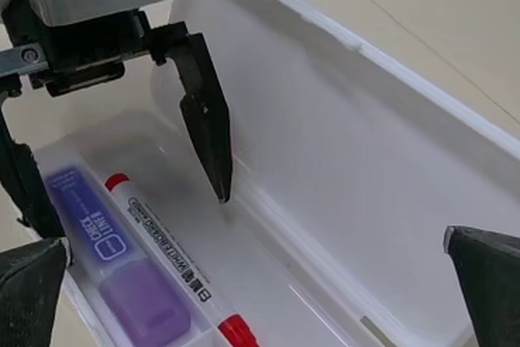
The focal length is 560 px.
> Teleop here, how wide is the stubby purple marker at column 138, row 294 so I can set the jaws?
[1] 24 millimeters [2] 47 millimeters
[1]
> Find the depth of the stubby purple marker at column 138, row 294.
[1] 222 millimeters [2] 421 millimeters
[1]
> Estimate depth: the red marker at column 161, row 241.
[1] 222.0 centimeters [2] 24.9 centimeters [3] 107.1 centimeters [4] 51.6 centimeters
[2]
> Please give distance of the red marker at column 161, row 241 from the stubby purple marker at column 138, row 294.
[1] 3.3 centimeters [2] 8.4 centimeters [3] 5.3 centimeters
[1]
